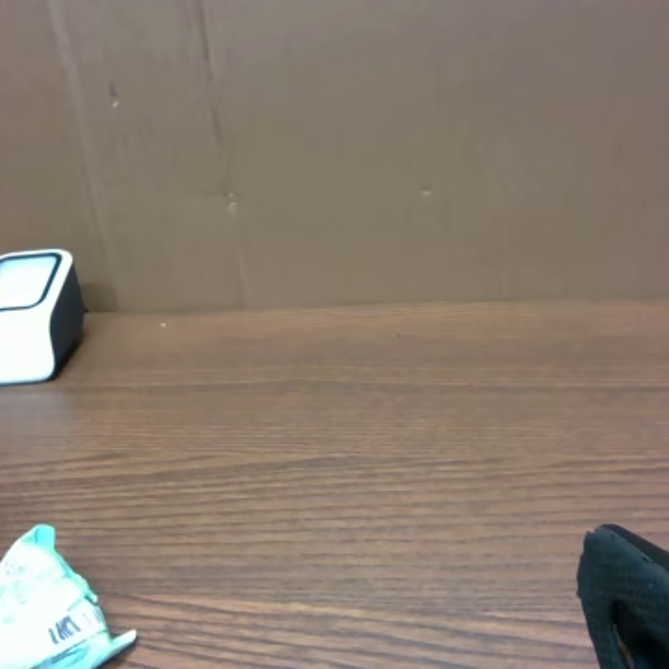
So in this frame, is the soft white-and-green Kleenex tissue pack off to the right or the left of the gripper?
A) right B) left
B)
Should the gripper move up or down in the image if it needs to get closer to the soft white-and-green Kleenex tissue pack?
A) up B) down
B)
